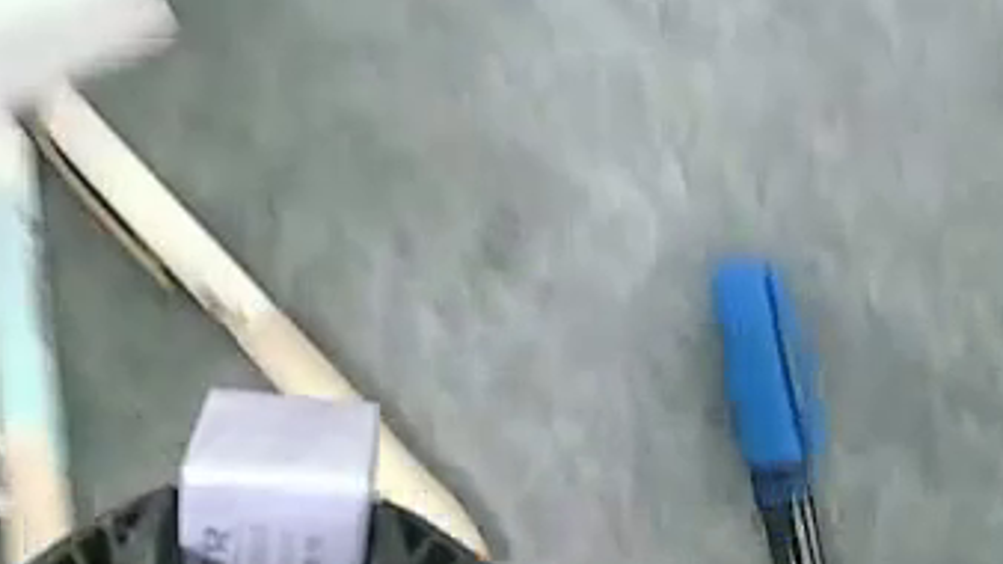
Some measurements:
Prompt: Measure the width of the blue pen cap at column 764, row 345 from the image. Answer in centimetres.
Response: That'd be about 1.8 centimetres.

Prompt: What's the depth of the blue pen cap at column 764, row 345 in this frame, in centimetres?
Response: Somewhere near 27.1 centimetres.

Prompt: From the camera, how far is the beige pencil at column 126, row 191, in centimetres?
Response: Close to 27.5 centimetres.

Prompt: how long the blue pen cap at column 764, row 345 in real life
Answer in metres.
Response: Around 0.044 metres long.

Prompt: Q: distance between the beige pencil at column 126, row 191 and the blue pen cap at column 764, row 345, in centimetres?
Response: I'd say 13.4 centimetres.

